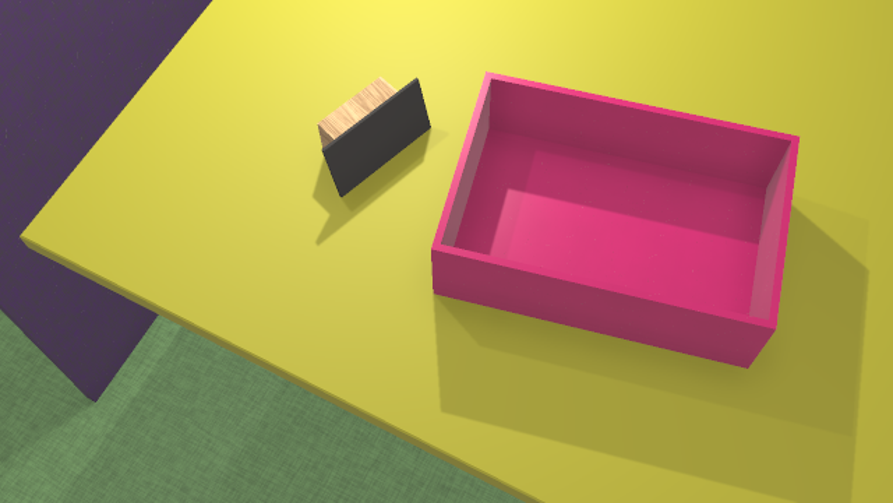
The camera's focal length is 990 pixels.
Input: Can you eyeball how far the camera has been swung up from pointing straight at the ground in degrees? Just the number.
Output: 28
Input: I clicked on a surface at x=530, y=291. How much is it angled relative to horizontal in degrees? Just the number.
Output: 90
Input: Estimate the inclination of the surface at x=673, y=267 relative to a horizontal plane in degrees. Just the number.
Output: 0
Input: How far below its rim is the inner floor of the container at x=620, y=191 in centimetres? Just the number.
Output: 9.6
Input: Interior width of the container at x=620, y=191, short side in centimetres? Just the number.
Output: 21.2
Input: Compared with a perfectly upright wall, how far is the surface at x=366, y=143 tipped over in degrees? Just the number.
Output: 14
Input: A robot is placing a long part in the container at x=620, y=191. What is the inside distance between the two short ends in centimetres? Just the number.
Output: 32.5
